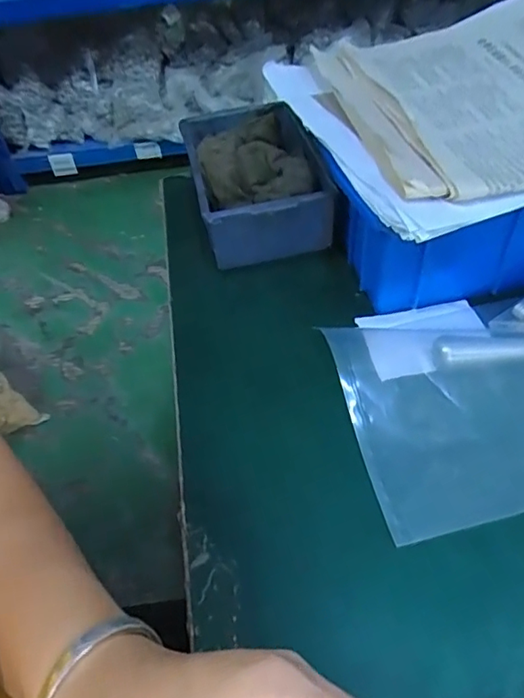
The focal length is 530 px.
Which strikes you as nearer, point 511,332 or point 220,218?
point 511,332

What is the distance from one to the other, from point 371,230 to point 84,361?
121.3cm

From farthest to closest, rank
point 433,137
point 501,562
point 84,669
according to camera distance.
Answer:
point 433,137
point 501,562
point 84,669

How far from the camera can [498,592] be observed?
0.802 ft

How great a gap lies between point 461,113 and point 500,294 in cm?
11.7

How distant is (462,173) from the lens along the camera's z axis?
0.287m

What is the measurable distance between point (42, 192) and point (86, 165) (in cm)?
29.9

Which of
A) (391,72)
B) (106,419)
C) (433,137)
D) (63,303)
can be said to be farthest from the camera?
(63,303)

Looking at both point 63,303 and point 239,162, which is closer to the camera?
point 239,162

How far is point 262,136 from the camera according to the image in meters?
0.432

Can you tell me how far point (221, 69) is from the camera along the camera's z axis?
69.06 inches

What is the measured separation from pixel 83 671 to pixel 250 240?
0.277 m

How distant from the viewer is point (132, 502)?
108.5cm

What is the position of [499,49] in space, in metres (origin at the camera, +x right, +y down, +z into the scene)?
(0.162, -0.205, 0.367)

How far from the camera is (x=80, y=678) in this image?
0.182 meters

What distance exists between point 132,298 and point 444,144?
1366 mm

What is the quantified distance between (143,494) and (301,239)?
841mm

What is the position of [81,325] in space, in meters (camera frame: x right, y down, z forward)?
(-0.509, -0.067, 1.498)

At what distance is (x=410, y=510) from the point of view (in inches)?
10.51

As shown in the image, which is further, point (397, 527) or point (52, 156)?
point (52, 156)

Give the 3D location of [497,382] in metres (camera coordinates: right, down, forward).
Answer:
(0.135, 0.019, 0.306)

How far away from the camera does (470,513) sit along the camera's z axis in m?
0.265

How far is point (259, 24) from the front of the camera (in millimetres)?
1489
